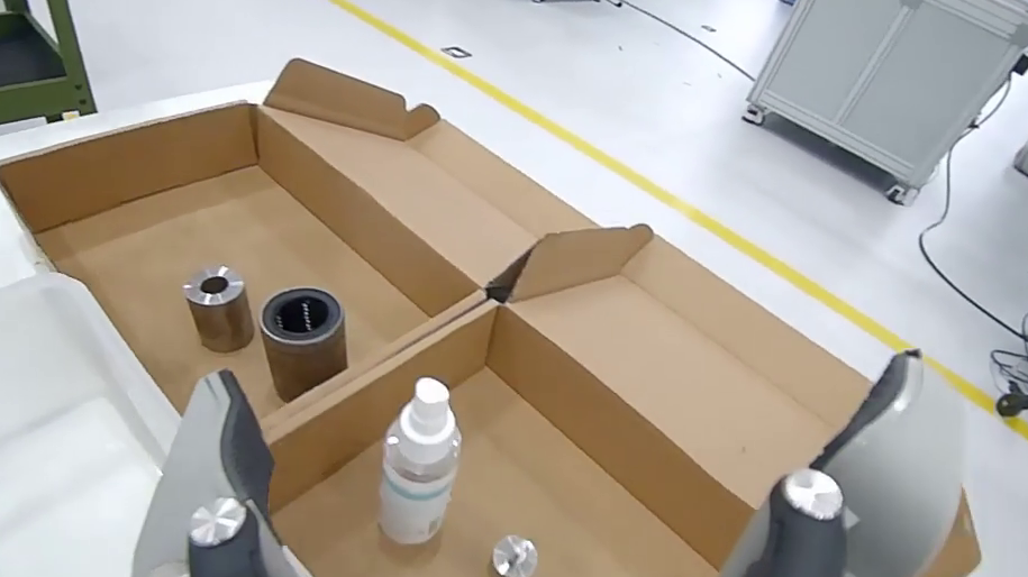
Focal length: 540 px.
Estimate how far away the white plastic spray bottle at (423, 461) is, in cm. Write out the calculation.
Real span ≈ 3.8 cm
Endpoints: (383, 457), (459, 465)
Span in the image = √((459 - 383)² + (465 - 457)²) = 76 px
Distance from the camera = focal length · real span / span in the image = 540 · 3.8 / 76 = 27.0 cm
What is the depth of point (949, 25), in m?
1.85
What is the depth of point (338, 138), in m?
0.53
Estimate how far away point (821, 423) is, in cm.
47.5
